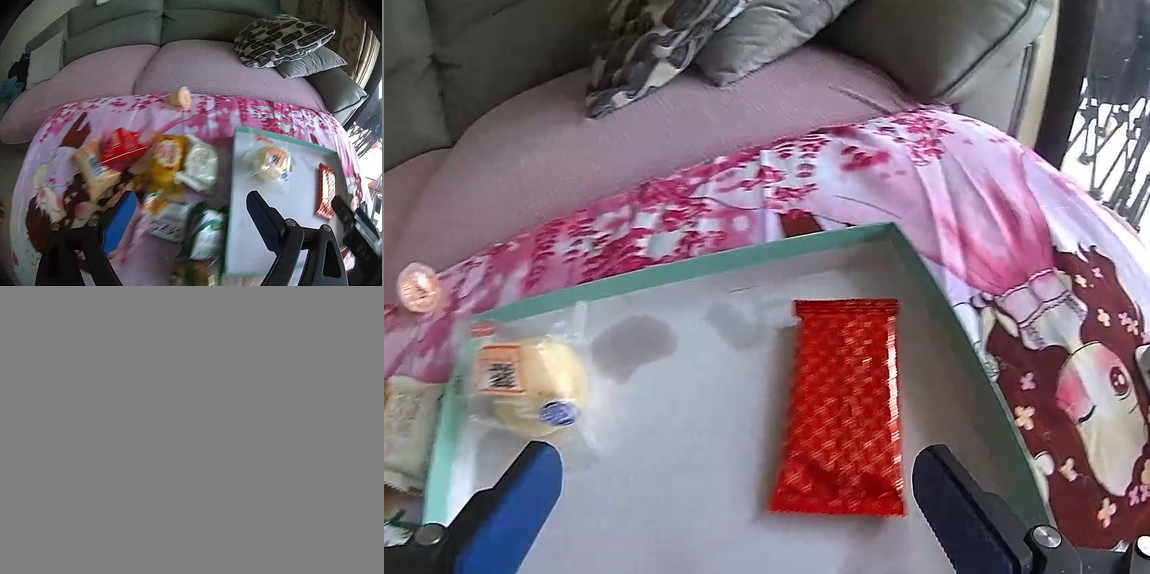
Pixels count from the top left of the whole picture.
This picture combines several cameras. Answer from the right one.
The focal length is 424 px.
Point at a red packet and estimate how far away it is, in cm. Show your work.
Location: (840, 411)
Endpoints: (786, 408), (901, 408)
Size in the image = 901 - 786 = 115 px
Physical size ≈ 5.5 cm
Depth = focal length * physical size / size in the image = 424 * 5.5 / 115 = 20.3 cm
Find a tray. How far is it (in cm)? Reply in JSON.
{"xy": [934, 277], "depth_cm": 21.1}
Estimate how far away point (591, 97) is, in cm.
46.0
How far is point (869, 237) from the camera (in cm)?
25.0
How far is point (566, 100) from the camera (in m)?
0.525
